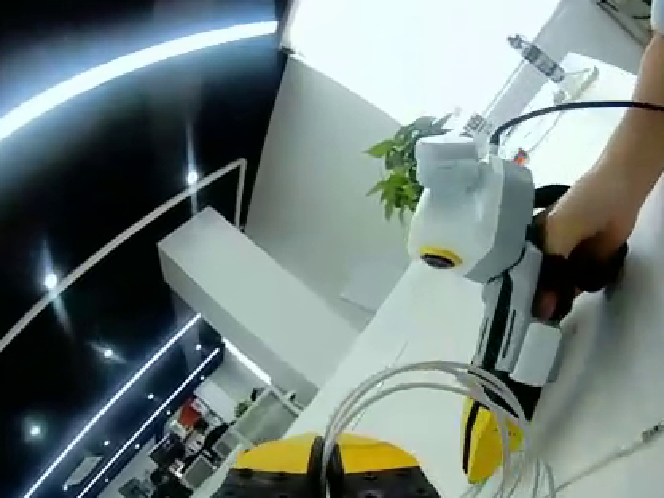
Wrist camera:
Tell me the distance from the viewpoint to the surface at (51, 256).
Around 2.00 m.

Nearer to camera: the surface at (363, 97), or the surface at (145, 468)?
It looks like the surface at (363, 97) is nearer.

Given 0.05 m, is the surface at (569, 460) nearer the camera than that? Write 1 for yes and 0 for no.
0

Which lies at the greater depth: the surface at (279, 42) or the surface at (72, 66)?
Probably the surface at (279, 42).

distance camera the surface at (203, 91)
2.33 m.

